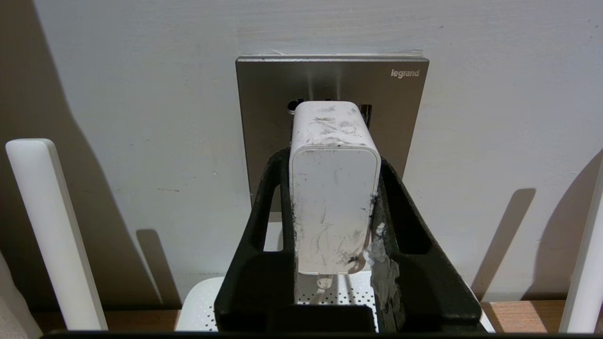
- The point at column 524, row 227 is how far from the camera, in centimetres? Tell me briefly.
- The depth is 21.7 cm.
- Next, the distance between the white router @ column 202, row 306 and the point at column 95, row 172. Give it in centimetres. Tell me briefly.
- It comes to 11.5 cm.
- Is the scuffed white adapter @ column 334, row 193 less than 20 cm from the camera? Return a boolean.
- true
- In terms of distance from the camera, does the point at column 428, row 157 exceed the grey wall socket @ column 400, row 108? Return a boolean.
- true
- Need to know if the point at column 271, row 31 is further from the camera than the white router @ column 202, row 306. Return a boolean.
- false
- What's the camera depth reading for the point at column 44, row 293, in centimetres? Tell me briefly.
- I'd say 24.9 cm.
